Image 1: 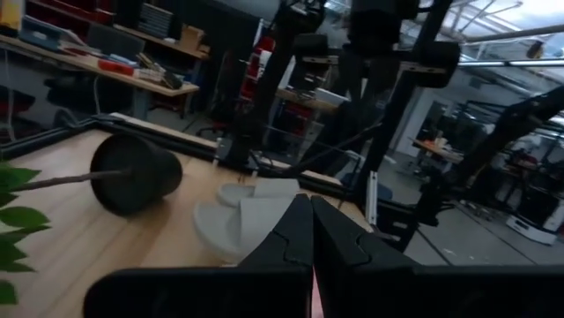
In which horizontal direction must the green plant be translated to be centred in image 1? right
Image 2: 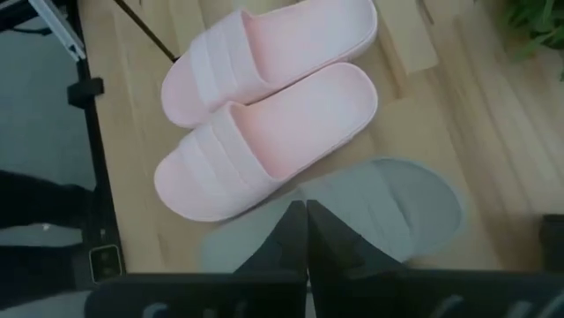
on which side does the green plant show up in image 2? right
